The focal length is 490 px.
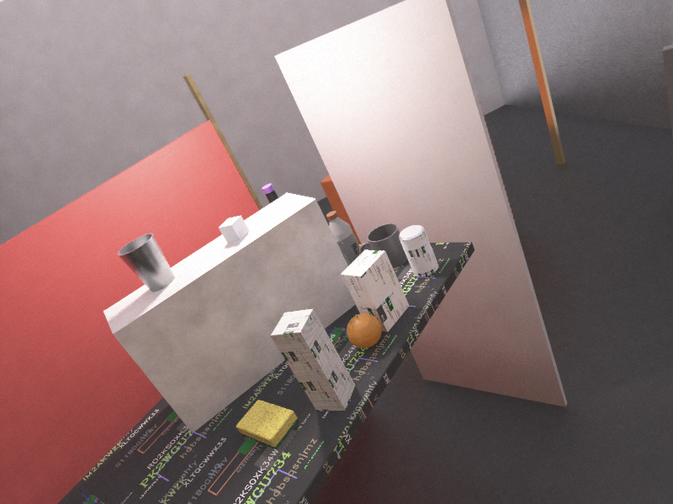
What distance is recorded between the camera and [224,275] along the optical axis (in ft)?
3.50

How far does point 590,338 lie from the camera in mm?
2012

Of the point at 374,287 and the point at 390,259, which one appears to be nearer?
the point at 374,287

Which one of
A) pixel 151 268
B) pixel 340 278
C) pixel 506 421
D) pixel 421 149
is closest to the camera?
pixel 151 268

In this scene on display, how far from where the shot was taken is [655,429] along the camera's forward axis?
1.59 metres

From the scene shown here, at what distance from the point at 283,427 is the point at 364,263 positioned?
381 millimetres

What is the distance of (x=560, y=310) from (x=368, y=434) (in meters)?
1.02

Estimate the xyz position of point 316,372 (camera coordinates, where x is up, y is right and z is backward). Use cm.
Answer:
(-22.7, -3.7, -92.2)

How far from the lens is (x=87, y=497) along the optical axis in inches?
41.81

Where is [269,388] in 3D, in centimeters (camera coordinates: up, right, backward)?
(-31.2, -15.2, -112.0)

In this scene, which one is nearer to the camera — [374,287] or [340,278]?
[374,287]

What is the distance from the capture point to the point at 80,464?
1.31m

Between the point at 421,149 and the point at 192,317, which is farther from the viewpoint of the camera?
the point at 421,149

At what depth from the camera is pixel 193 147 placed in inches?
61.74

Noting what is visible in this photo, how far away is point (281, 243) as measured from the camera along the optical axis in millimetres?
1124

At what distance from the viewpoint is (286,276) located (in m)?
1.15

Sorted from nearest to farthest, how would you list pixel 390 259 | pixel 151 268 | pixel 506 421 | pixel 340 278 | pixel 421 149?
pixel 151 268 < pixel 340 278 < pixel 390 259 < pixel 421 149 < pixel 506 421

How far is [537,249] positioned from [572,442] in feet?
4.01

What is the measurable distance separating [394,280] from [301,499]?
49.6 cm

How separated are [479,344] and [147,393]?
3.844ft

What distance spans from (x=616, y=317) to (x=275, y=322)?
1.59m

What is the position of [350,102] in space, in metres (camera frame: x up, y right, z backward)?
(0.461, 0.043, -1.518)

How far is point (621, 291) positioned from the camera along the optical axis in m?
2.16
